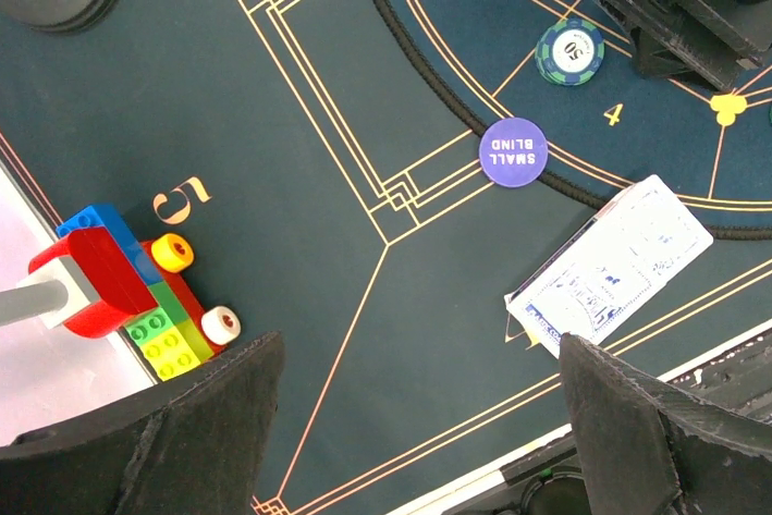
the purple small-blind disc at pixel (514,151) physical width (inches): 2
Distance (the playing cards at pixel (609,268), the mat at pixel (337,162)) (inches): 8
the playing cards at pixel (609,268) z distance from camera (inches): 13
